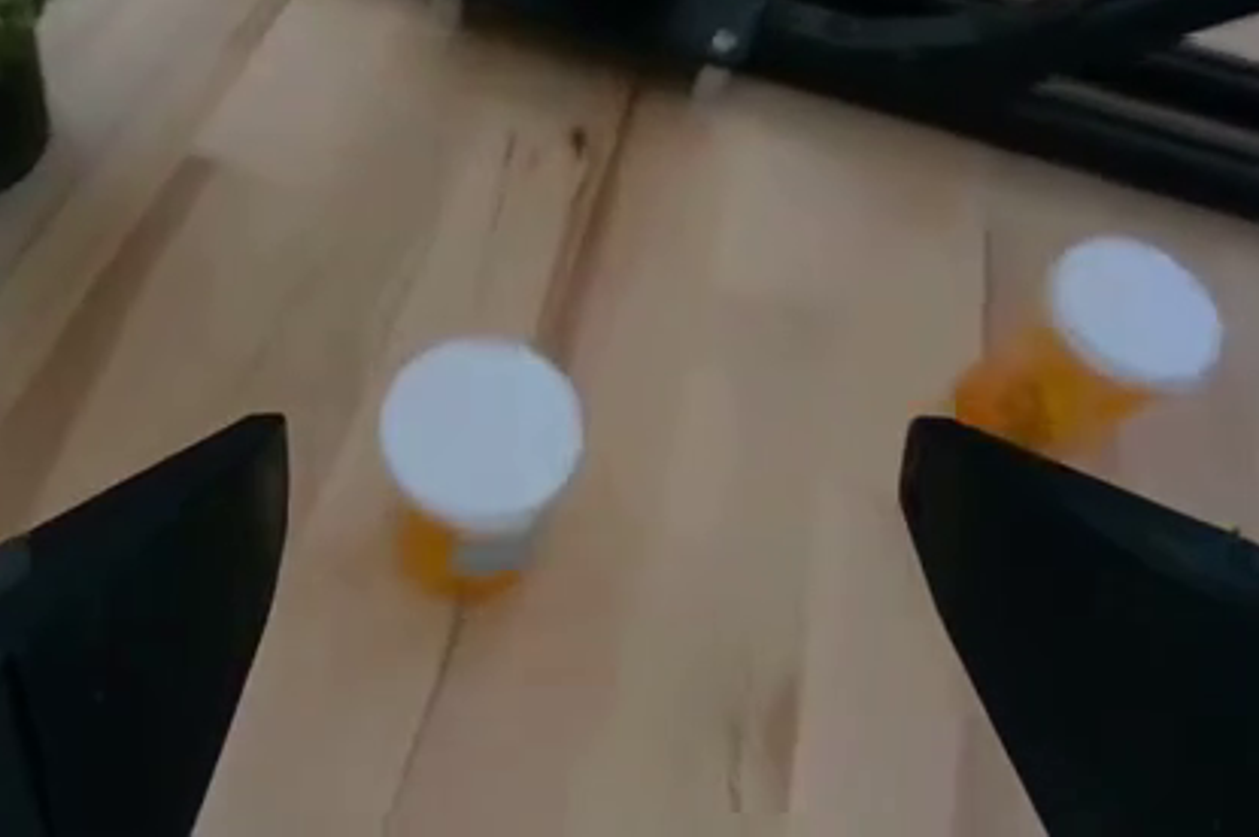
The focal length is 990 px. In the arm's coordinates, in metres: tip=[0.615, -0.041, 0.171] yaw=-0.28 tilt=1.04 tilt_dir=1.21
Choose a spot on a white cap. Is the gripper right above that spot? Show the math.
White cap: at (1136, 316)
Going straight down, the gripper lands at: (481, 806)
Offset right in the image ≈ 0.164 m
Offset up in the image ≈ 0.104 m
Image right, in the arm's axes = (cos(yaw), sin(yaw)) = (cos(-0.28), sin(-0.28)) = (0.961, -0.276)
Image up, in the arm's axes = (-sin(yaw), cos(yaw)) = (0.276, 0.961)
Move = offset right × image right + offset up × image up = 0.164 × (0.961, -0.276) + 0.104 × (0.276, 0.961) = (0.186, 0.055) m
Target = tip + move = (0.615, -0.041) + (0.186, 0.055) = (0.801, 0.014) m
Distance to move = √(0.186² + 0.055²) = 0.194 m
Lined up (within 0.02 m)? 0.194 ≥ 0.02, so no
